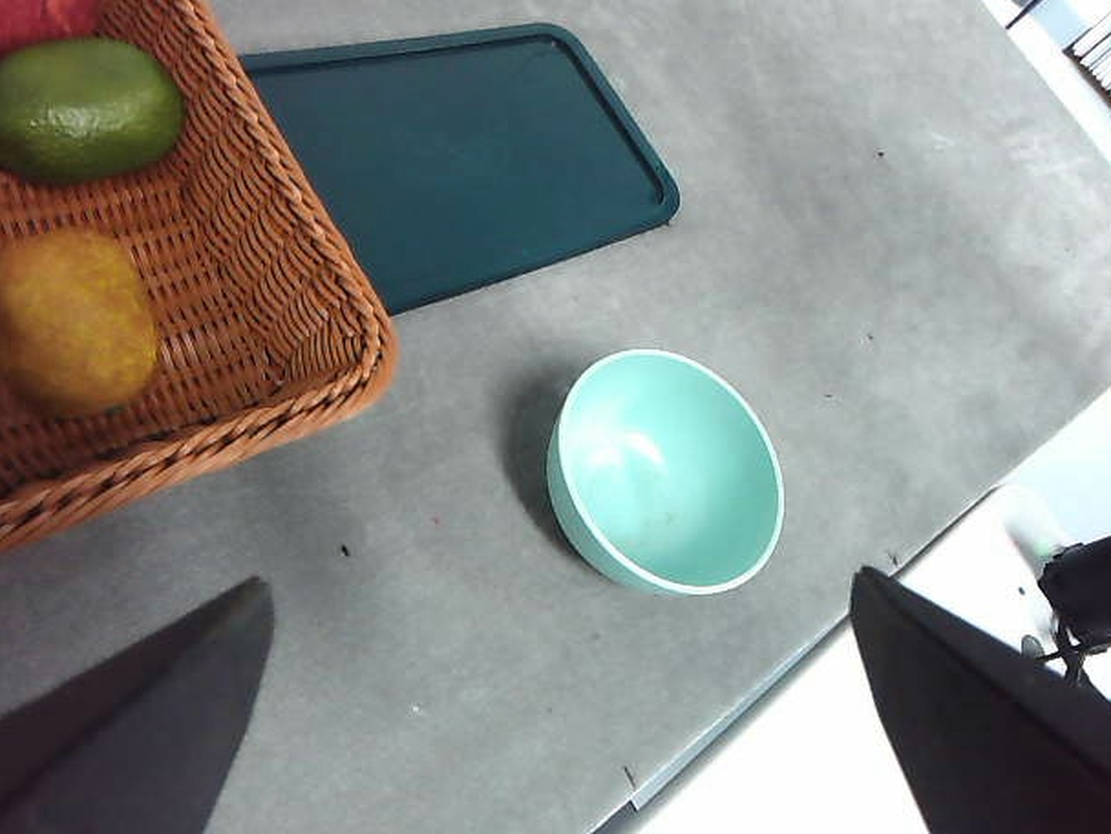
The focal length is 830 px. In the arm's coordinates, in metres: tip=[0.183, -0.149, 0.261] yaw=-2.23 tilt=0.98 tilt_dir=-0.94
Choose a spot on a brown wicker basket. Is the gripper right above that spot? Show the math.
Brown wicker basket: at (243, 229)
Going straight down, the gripper lands at: (322, 800)
Error right in the image ≈ -0.075 m
Error up in the image ≈ 0.218 m
Image right, in the arm's axes = (cos(yaw), sin(yaw)) = (cos(-2.23), sin(-2.23)) = (-0.612, -0.790)
Image up, in the arm's axes = (-sin(yaw), cos(yaw)) = (0.790, -0.612)
Move = error right · image right + error up · image up = -0.075 · (-0.612, -0.790) + 0.218 · (0.790, -0.612) = (0.218, -0.074) m
Goal = tip + move = (0.183, -0.149) + (0.218, -0.074) = (0.401, -0.223) m
Length of the move = √(0.218² + (-0.074)²) = 0.230 m
Lined up (within 0.02 m)? 0.230 ≥ 0.02, so no
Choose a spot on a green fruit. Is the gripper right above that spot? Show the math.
Green fruit: at (79, 108)
Going straight down, the gripper lands at: (322, 800)
Error right in the image ≈ -0.142 m
Error up in the image ≈ 0.232 m
Image right, in the arm's axes = (cos(yaw), sin(yaw)) = (cos(-2.23), sin(-2.23)) = (-0.612, -0.790)
Image up, in the arm's axes = (-sin(yaw), cos(yaw)) = (0.790, -0.612)
Move = error right · image right + error up · image up = -0.142 · (-0.612, -0.790) + 0.232 · (0.790, -0.612) = (0.270, -0.030) m
Goal = tip + move = (0.183, -0.149) + (0.270, -0.030) = (0.453, -0.179) m
Length of the move = √(0.270² + (-0.030)²) = 0.272 m
Lined up (within 0.02 m)? 0.272 ≥ 0.02, so no
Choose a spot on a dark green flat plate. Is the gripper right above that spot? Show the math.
Dark green flat plate: at (459, 160)
Going straight down, the gripper lands at: (322, 800)
Error right in the image ≈ 0.022 m
Error up in the image ≈ 0.334 m
Image right, in the arm's axes = (cos(yaw), sin(yaw)) = (cos(-2.23), sin(-2.23)) = (-0.612, -0.790)
Image up, in the arm's axes = (-sin(yaw), cos(yaw)) = (0.790, -0.612)
Move = error right · image right + error up · image up = 0.022 · (-0.612, -0.790) + 0.334 · (0.790, -0.612) = (0.250, -0.222) m
Goal = tip + move = (0.183, -0.149) + (0.250, -0.222) = (0.433, -0.371) m
Length of the move = √(0.250² + (-0.222)²) = 0.334 m
Lined up (within 0.02 m)? 0.334 ≥ 0.02, so no
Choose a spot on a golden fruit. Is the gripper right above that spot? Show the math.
Golden fruit: at (68, 320)
Going straight down, the gripper lands at: (322, 800)
Error right in the image ≈ -0.119 m
Error up in the image ≈ 0.138 m
Image right, in the arm's axes = (cos(yaw), sin(yaw)) = (cos(-2.23), sin(-2.23)) = (-0.612, -0.790)
Image up, in the arm's axes = (-sin(yaw), cos(yaw)) = (0.790, -0.612)
Move = error right · image right + error up · image up = -0.119 · (-0.612, -0.790) + 0.138 · (0.790, -0.612) = (0.182, 0.010) m
Goal = tip + move = (0.183, -0.149) + (0.182, 0.010) = (0.365, -0.139) m
Length of the move = √(0.182² + 0.010²) = 0.182 m
Lined up (within 0.02 m)? 0.182 ≥ 0.02, so no
